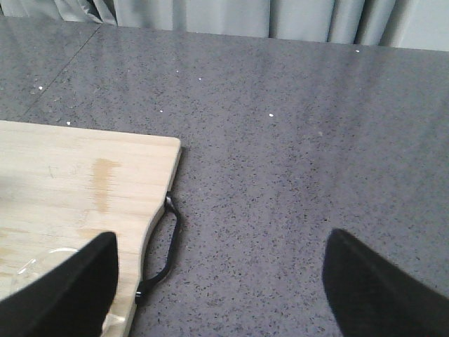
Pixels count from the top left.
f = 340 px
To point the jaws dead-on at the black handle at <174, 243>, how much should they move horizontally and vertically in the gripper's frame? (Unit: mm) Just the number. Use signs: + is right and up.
[-47, -110]
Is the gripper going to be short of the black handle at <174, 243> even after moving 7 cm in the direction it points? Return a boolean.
True
